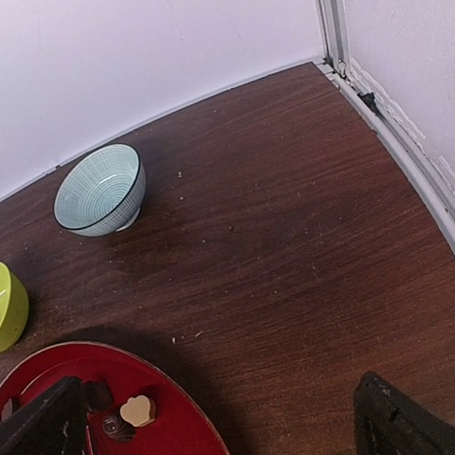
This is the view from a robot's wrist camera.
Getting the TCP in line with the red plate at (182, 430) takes 2.5 centimeters left and 14.1 centimeters down.
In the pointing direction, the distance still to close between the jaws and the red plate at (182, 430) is 6.7 centimeters.
